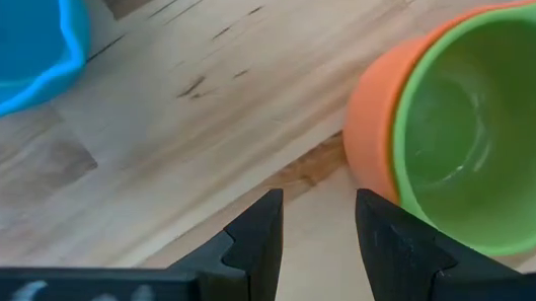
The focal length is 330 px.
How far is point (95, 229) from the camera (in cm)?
13.9
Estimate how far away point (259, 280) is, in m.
0.065
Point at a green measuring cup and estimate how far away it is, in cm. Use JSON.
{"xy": [507, 115], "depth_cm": 14.1}
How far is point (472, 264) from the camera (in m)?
0.060
